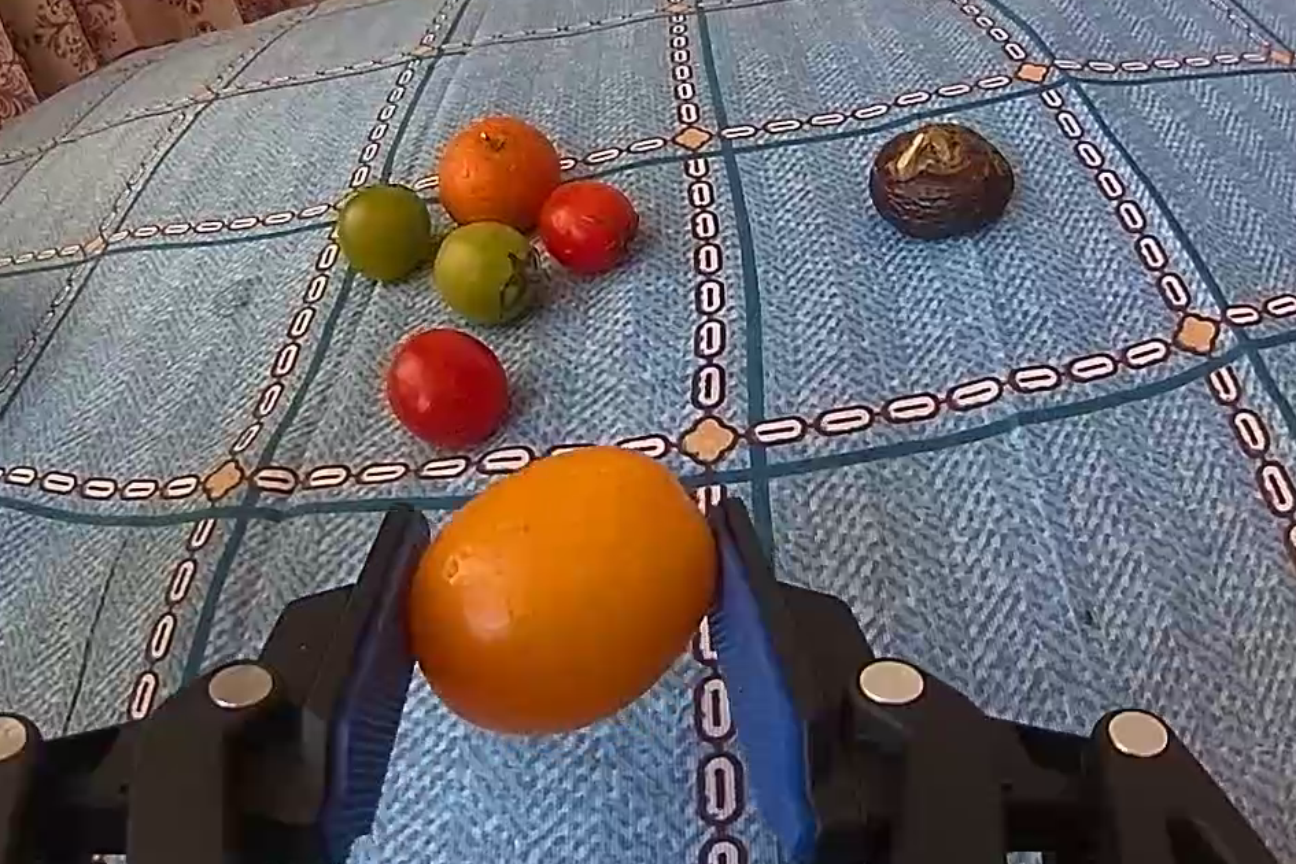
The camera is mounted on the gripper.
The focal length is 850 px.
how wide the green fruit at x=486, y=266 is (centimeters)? 2.9 centimeters
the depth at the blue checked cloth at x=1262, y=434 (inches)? 5.5 inches
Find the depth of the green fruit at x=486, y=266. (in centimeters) 22.6 centimeters
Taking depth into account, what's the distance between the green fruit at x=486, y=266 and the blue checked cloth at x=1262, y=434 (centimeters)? 20.1 centimeters
